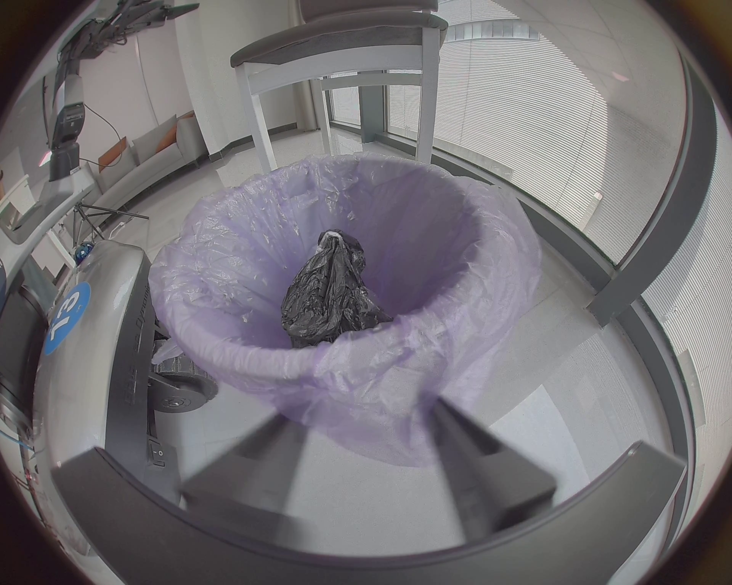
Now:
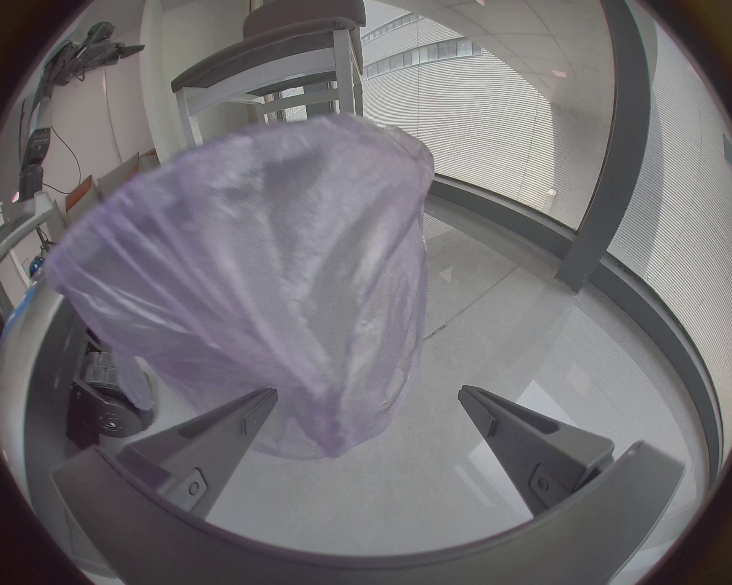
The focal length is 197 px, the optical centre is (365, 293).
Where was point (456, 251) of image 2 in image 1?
hidden
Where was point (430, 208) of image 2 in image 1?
hidden
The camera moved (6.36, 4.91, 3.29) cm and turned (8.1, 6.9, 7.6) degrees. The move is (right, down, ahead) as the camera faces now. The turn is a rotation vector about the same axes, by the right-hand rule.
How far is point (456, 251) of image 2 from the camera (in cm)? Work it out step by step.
Match in image 1: hidden, so can't triangulate
Depth ≈ 39.5 cm
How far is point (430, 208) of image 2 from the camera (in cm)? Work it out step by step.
Match in image 1: hidden, so can't triangulate
Depth ≈ 56.4 cm
